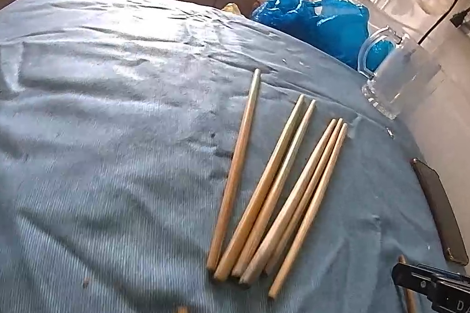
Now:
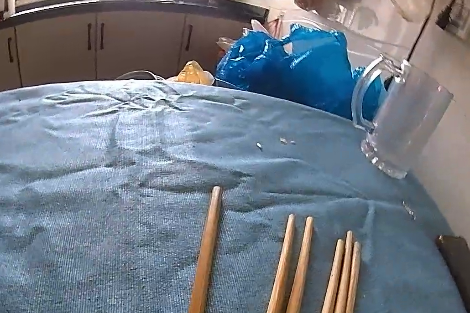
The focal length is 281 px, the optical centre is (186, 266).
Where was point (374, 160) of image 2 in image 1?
[370, 99]
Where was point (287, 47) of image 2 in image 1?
[317, 9]
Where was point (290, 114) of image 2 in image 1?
[309, 52]
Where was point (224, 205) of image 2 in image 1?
[261, 79]
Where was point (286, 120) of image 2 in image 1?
[305, 55]
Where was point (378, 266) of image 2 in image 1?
[359, 144]
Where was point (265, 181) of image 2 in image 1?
[286, 77]
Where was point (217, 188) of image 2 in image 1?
[257, 70]
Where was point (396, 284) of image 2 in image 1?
[372, 159]
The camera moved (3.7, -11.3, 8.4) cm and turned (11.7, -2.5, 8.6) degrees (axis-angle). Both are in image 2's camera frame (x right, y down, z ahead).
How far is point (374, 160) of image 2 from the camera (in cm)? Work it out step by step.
Match in image 1: (370, 99)
Lens distortion: too large to triangulate
Depth ≈ 28.7 cm
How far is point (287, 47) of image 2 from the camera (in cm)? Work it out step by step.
Match in image 1: (317, 9)
Lens distortion: too large to triangulate
Depth ≈ 44.3 cm
